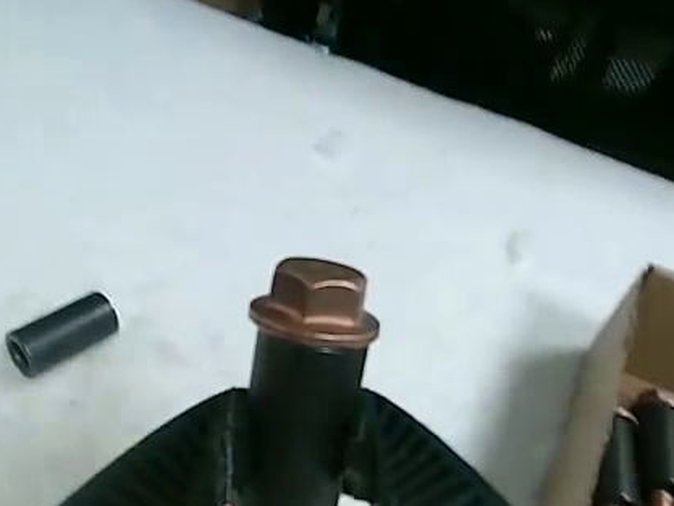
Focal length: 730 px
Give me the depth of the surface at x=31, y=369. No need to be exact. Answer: It's 23 cm away.
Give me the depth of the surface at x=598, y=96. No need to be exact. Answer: It's 57 cm away.
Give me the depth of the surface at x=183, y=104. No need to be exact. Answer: It's 40 cm away.
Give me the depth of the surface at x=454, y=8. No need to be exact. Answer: It's 56 cm away.
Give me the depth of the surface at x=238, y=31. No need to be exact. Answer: It's 49 cm away.
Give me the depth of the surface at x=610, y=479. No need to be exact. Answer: It's 24 cm away.
